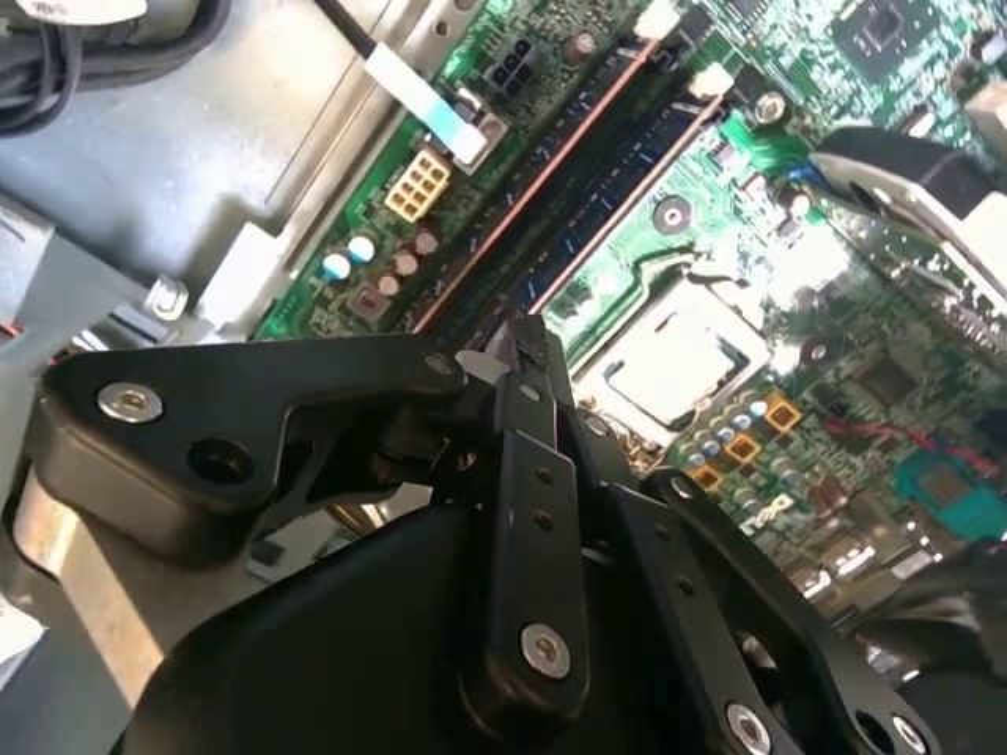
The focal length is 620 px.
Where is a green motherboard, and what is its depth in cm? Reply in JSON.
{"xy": [837, 436], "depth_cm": 23.6}
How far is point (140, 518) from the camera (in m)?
0.064
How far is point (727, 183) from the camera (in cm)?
18.7
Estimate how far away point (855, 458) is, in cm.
24.1
